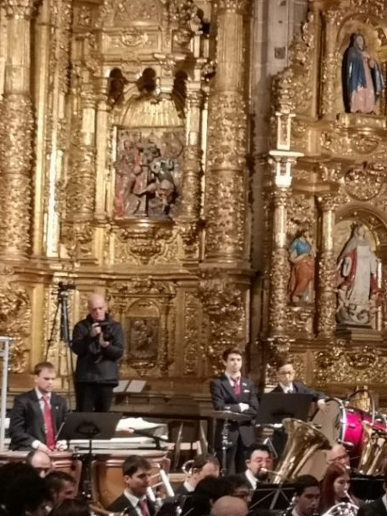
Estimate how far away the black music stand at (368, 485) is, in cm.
1084.4
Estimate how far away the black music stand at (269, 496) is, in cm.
1008.6
